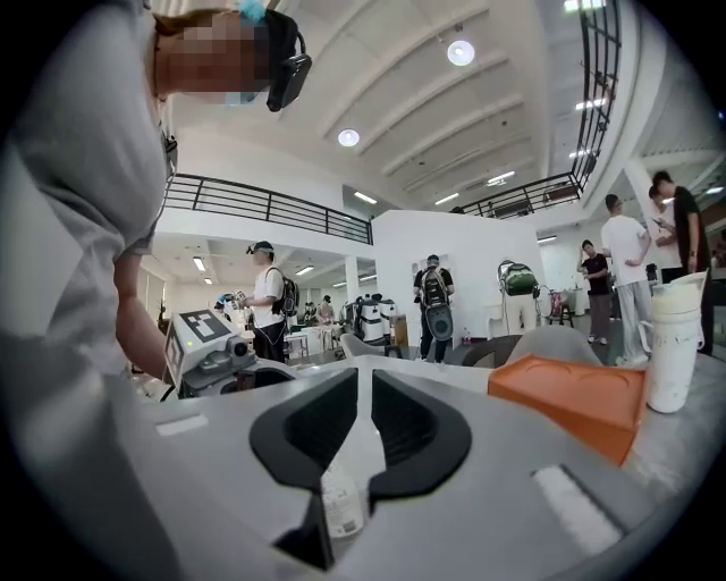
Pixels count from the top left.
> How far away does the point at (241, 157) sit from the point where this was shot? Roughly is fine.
290 centimeters or so.
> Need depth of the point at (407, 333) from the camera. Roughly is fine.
Looks like 355 centimeters.
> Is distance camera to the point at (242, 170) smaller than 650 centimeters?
yes
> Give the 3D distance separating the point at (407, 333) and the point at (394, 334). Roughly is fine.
Close to 29 centimeters.
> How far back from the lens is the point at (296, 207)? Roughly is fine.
Close to 361 centimeters.
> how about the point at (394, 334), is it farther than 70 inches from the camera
yes
